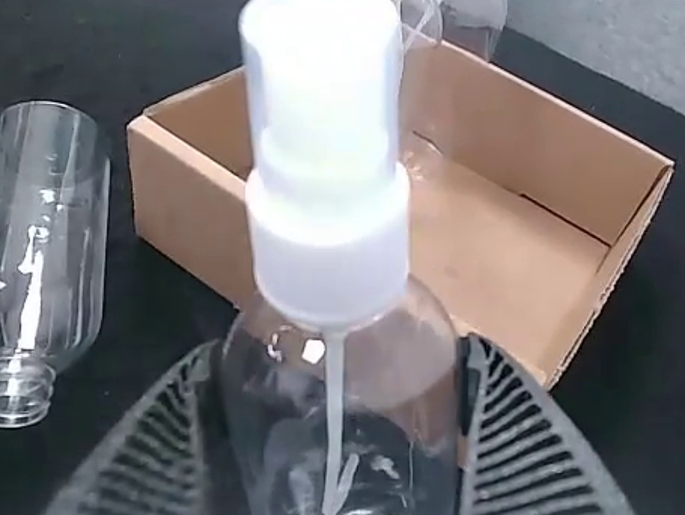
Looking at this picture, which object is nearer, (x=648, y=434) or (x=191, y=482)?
(x=191, y=482)

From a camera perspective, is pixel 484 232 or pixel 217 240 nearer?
pixel 217 240

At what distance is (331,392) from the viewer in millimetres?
106

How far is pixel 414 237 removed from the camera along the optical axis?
28.3 centimetres

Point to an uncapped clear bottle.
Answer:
(30,250)

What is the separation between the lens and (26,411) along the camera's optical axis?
19.0 cm

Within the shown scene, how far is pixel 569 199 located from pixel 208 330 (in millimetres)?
165

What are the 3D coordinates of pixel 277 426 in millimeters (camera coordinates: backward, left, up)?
(-111, 10, -27)

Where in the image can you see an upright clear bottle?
(331,386)

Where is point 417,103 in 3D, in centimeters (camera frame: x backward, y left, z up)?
(-28.1, -3.1, 6.4)

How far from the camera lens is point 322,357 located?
10.6 centimetres

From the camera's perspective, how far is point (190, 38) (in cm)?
35.6

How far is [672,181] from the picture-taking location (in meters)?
0.338

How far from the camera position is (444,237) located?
0.286 meters

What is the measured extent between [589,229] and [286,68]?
0.815ft

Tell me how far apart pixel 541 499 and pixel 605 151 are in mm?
217

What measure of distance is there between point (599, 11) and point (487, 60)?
21.4 cm

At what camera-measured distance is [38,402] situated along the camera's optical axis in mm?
191

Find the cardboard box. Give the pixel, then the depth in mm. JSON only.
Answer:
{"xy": [190, 164], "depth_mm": 216}

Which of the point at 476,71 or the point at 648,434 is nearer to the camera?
the point at 648,434
